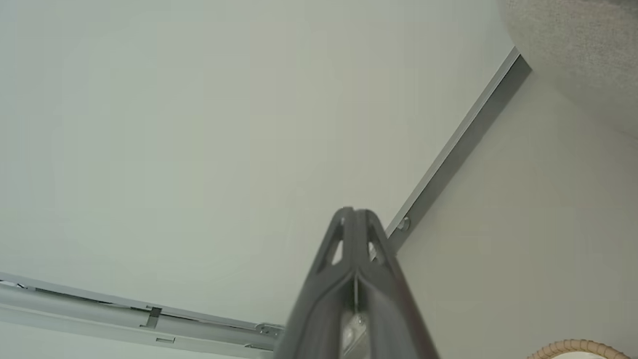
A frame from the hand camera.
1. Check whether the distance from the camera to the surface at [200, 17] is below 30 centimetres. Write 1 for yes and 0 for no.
0
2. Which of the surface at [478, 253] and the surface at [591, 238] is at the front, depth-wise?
surface at [591, 238]
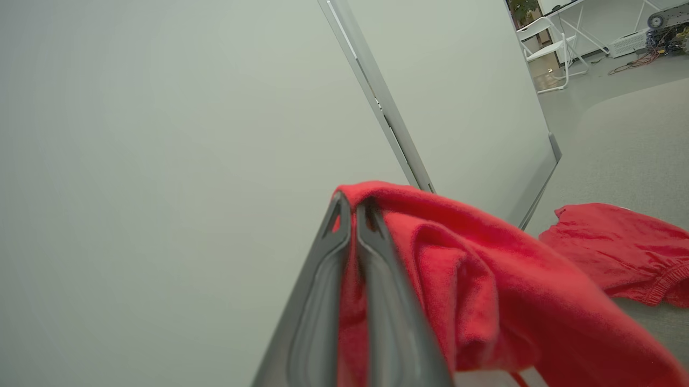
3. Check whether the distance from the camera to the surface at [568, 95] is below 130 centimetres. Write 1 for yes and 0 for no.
0
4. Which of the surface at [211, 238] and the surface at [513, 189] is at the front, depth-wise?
surface at [211, 238]
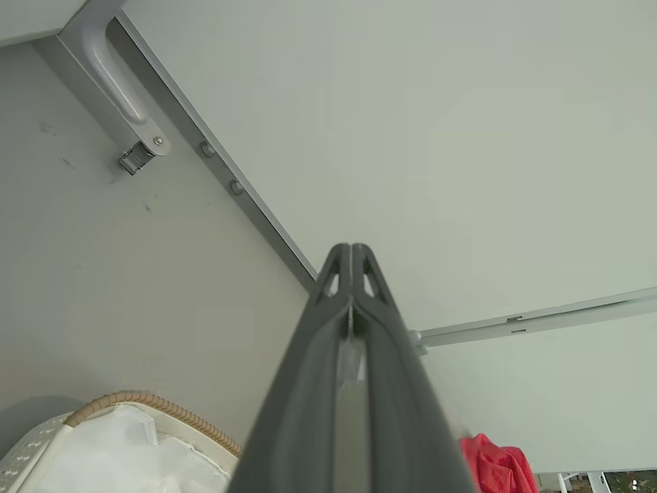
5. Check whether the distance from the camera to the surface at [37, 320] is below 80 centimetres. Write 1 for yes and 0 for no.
1
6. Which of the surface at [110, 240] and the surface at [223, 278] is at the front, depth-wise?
surface at [110, 240]
